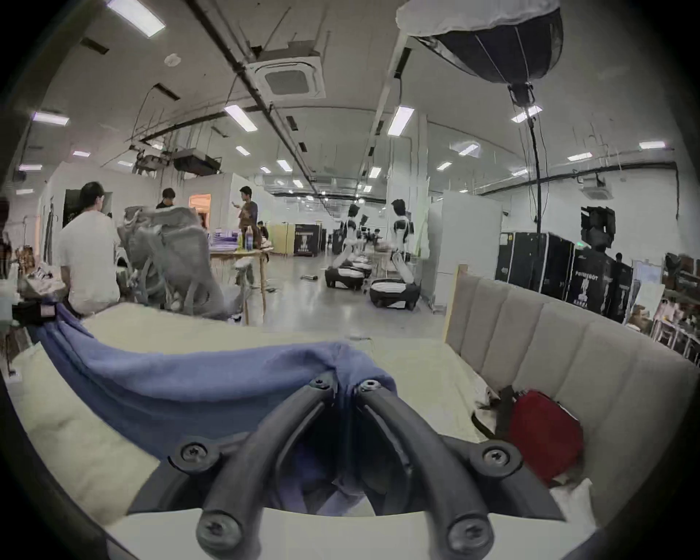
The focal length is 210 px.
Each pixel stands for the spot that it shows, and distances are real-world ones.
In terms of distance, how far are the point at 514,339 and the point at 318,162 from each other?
7.692 metres

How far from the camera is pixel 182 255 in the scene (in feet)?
2.595

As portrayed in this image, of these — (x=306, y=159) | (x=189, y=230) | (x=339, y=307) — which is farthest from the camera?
(x=306, y=159)

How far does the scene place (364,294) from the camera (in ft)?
11.367

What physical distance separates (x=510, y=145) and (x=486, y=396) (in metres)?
7.438

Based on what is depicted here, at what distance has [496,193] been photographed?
19.168 feet

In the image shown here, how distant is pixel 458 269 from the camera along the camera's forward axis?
866mm

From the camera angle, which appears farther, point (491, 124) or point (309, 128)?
point (309, 128)

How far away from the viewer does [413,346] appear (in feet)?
2.775

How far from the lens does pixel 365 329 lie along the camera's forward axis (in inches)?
83.54

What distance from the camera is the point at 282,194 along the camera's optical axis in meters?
6.579

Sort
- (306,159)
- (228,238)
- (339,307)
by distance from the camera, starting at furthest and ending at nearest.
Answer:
(306,159), (339,307), (228,238)

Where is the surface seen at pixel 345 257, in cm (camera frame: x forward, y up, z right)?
(370.4, 40.2, -8.0)

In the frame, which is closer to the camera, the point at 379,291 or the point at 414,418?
the point at 414,418

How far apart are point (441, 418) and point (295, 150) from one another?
24.019 ft

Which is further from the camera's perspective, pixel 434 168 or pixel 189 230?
pixel 434 168

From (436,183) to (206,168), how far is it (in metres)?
7.244

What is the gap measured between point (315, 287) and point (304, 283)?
346mm

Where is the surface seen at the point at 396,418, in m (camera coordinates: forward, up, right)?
(0.063, -0.050, 0.017)

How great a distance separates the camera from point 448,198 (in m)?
2.557

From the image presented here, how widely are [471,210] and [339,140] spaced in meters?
5.111

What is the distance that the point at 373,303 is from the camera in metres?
2.976

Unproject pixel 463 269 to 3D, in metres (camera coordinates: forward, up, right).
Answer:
(0.849, 0.049, 0.514)
